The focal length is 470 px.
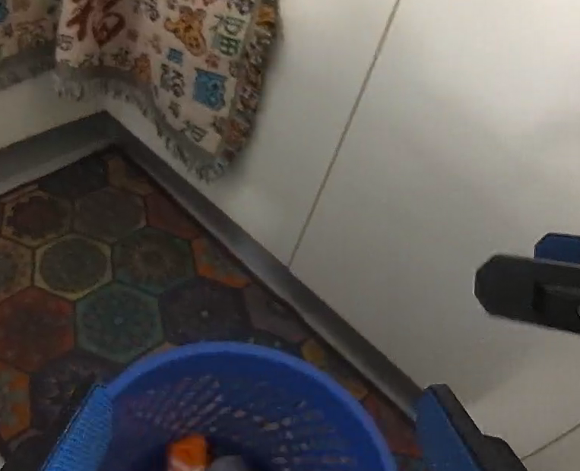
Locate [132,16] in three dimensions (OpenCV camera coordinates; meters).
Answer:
(-0.214, -0.310, 0.581)

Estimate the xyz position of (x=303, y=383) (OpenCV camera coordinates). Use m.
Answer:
(0.012, 0.125, 0.386)

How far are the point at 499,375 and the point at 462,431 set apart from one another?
0.466 m

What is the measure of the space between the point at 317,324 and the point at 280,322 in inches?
2.23

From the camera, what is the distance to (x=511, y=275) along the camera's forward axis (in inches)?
5.02

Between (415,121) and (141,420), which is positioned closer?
(141,420)

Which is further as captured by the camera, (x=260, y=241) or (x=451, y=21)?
(x=260, y=241)

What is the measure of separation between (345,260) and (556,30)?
1.200 ft

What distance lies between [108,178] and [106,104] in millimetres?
141

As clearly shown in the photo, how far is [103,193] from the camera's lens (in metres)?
0.800

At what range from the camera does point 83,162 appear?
0.841m

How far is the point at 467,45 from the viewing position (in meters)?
0.372

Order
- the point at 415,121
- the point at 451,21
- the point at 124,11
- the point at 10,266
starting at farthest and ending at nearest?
the point at 10,266 → the point at 124,11 → the point at 415,121 → the point at 451,21

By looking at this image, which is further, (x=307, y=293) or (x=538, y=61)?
(x=307, y=293)

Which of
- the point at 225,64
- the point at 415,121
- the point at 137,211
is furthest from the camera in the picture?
the point at 137,211

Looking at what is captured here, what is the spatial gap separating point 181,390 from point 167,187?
518 millimetres

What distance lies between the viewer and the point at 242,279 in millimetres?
756

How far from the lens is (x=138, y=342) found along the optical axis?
623mm

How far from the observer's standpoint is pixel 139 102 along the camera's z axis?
0.677 meters

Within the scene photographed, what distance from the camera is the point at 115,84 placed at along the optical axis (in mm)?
662

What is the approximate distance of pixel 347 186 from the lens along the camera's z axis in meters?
0.529

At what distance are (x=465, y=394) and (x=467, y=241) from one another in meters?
0.210

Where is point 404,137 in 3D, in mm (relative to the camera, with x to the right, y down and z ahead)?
(115, -99, 456)
